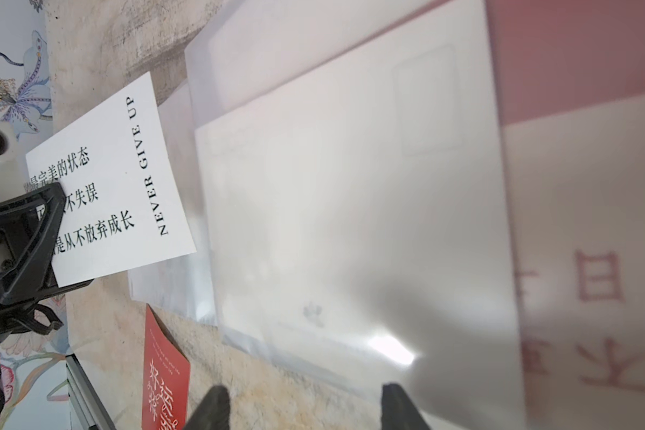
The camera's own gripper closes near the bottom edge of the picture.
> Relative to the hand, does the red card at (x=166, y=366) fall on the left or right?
left
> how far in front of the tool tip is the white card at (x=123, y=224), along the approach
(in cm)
11.8
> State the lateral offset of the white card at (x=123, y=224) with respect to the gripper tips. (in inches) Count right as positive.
-4.1
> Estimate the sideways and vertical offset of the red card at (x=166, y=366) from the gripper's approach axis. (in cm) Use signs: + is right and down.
[-12.0, 16.7]
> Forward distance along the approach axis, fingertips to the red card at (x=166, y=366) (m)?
0.158
